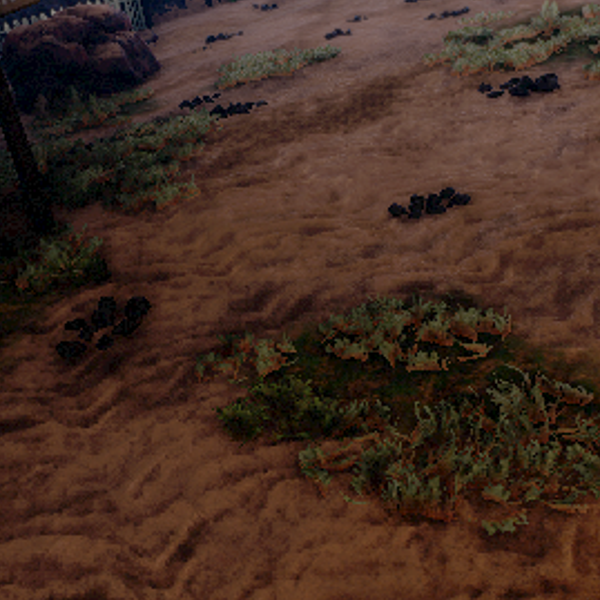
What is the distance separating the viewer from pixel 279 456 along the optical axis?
357 centimetres

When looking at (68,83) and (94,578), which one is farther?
(68,83)

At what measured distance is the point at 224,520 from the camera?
10.3ft

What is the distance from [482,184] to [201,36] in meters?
13.4

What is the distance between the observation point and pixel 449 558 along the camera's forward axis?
9.22ft

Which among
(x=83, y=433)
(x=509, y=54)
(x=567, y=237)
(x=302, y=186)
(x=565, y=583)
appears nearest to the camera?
(x=565, y=583)

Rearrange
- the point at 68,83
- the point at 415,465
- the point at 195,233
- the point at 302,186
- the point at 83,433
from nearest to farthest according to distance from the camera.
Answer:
the point at 415,465 < the point at 83,433 < the point at 195,233 < the point at 302,186 < the point at 68,83

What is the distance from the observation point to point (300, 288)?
5.31 metres

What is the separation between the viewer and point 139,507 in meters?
3.27

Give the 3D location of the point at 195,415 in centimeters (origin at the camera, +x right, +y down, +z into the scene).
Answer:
(-60, 67, 394)

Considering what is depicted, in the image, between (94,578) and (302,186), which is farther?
(302,186)

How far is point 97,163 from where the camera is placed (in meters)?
8.95

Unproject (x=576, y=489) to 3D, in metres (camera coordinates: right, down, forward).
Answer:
(1.13, 0.80, 3.01)

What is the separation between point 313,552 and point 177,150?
6.61m

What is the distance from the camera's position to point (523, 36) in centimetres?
1169

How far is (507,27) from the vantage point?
12.6 metres

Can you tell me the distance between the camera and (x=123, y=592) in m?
2.75

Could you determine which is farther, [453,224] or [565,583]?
[453,224]

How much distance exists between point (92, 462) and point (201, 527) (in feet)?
2.71

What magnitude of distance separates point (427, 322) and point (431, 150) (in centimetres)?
353

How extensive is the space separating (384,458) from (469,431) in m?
0.48

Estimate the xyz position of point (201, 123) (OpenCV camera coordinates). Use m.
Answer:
(-1.30, -2.13, 9.61)

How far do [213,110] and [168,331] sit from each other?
610cm
